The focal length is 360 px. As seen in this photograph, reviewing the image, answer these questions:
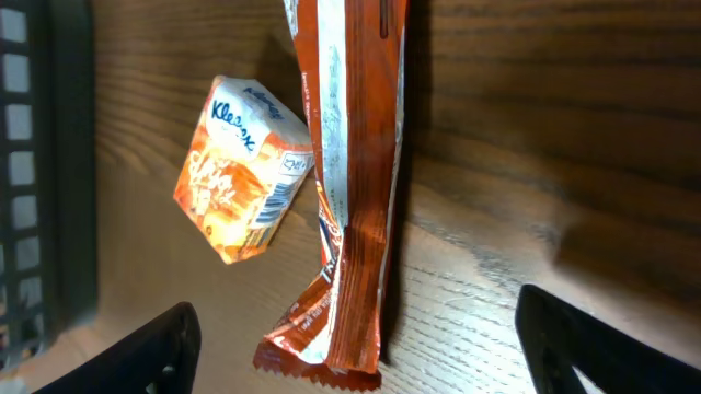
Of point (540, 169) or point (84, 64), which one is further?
point (84, 64)

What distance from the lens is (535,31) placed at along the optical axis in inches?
4.13

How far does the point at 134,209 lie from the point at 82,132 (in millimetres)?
91

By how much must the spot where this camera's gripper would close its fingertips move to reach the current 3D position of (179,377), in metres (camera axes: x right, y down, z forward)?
(-0.042, 0.011, -0.006)

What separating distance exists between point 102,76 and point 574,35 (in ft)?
1.10

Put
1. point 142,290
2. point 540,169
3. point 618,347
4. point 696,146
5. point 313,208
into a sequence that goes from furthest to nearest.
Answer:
point 142,290 > point 313,208 > point 540,169 > point 696,146 > point 618,347

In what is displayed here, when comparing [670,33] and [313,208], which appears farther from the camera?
[313,208]

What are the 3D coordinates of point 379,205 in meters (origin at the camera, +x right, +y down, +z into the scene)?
(0.011, 0.003, 0.119)

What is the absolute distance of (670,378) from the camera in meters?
0.06

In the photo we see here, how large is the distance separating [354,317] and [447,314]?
0.114 feet

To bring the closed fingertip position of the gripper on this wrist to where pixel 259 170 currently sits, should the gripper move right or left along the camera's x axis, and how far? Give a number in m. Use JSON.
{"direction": "left", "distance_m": 0.035}

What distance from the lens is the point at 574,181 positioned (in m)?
0.10

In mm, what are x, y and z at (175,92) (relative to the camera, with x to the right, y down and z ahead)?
(-110, -66, 226)

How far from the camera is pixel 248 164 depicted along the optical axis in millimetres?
143

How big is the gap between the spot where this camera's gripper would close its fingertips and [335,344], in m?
0.03

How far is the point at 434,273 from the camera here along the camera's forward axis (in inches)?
5.17

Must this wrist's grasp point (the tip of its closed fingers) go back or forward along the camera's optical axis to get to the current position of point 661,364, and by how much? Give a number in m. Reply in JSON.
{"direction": "back", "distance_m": 0.036}

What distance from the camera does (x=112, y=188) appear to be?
302mm

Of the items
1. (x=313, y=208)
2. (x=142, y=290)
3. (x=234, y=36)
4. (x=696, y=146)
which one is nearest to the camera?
(x=696, y=146)

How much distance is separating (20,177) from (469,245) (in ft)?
1.09

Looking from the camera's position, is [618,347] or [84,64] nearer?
[618,347]

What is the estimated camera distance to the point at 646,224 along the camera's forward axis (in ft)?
0.31

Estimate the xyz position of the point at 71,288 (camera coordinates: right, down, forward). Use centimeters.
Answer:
(-25.6, 8.7, 32.7)

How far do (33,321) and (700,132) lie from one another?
17.19 inches

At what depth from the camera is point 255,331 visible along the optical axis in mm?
200

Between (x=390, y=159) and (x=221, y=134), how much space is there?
0.07 metres

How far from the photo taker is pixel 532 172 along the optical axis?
0.11 meters
